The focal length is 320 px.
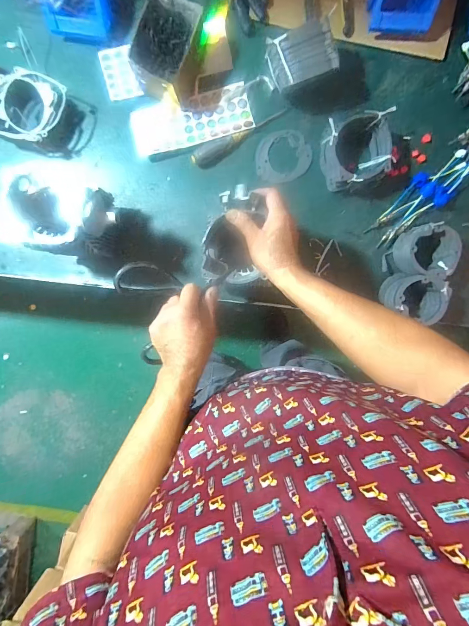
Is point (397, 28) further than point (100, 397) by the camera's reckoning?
No

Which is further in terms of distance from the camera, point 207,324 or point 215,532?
point 207,324

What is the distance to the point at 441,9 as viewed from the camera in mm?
620

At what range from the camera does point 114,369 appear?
1.41 meters

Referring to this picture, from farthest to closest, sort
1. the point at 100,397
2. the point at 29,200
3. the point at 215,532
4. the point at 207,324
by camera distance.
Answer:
the point at 100,397 → the point at 29,200 → the point at 207,324 → the point at 215,532

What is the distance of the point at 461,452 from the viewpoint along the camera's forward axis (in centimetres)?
22.8

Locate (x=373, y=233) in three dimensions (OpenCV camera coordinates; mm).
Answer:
(302, -172, 685)

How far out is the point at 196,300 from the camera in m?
0.46

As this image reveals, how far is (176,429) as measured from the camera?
408 mm

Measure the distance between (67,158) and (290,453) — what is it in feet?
2.42

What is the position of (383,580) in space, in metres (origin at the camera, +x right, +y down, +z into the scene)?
(0.070, 0.126, 0.149)

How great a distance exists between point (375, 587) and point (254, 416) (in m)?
0.20

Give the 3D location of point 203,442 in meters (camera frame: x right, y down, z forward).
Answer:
(-0.034, 0.141, 0.345)

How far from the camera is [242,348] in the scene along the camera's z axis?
137.9 centimetres

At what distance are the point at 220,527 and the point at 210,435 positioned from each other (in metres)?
0.13

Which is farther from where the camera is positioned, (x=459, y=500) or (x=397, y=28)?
(x=397, y=28)

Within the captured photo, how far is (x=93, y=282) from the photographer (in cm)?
72.6

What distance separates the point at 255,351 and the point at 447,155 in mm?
950

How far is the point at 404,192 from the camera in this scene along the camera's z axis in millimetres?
675

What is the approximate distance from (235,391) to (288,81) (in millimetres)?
560

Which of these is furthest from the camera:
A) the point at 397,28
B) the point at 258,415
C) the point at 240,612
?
the point at 397,28

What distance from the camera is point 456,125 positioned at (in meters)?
0.65

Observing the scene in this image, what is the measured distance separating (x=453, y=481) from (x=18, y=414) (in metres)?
1.73
